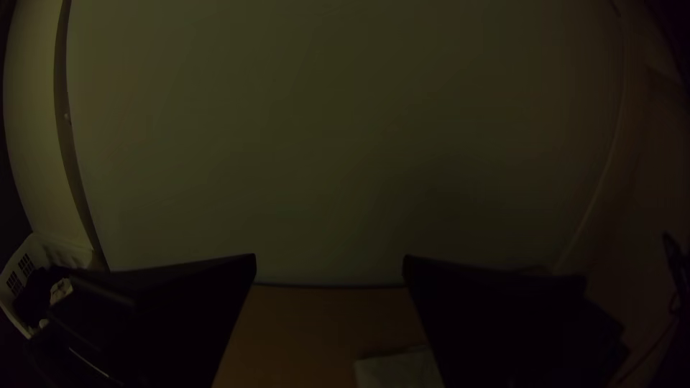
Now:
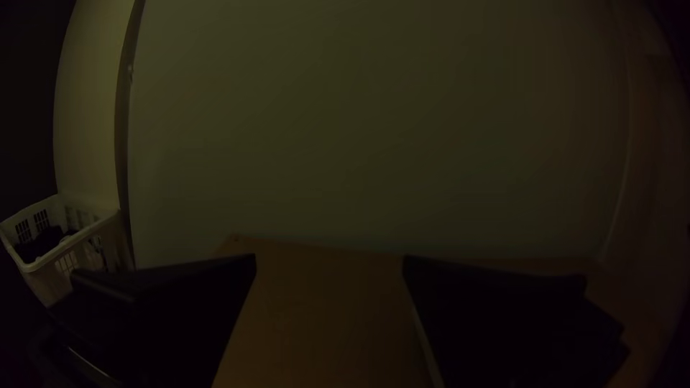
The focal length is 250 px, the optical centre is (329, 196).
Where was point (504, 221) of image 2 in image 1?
[456, 254]
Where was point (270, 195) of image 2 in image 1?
[228, 252]
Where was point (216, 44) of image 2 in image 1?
[144, 105]
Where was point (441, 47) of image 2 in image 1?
[405, 95]
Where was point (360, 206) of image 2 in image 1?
[312, 257]
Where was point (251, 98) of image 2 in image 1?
[191, 167]
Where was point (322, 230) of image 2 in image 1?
[279, 276]
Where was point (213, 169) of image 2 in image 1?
[171, 231]
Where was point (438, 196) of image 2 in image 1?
[387, 244]
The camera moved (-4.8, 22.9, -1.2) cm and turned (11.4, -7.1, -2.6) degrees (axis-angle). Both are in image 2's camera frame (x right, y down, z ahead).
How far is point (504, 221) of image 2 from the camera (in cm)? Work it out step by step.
Match in image 1: (456, 254)
Lens distortion: too large to triangulate
Estimated depth ≈ 53.5 cm
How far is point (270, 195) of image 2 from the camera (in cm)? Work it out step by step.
Match in image 1: (228, 252)
Lens distortion: too large to triangulate
Estimated depth ≈ 53.6 cm
